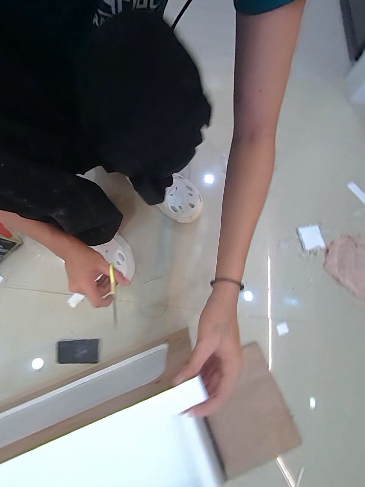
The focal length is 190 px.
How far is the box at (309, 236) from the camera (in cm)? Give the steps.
Edges: (306, 225), (315, 250)
Actual size ≈ 7.2 cm
Apparent size = sqrt((315 - 306)^2 + (250 - 225)^2) = 27 px
Distance from the camera = focal length * actual size / apparent size = 190 * 7.2 / 27 = 50.7 cm
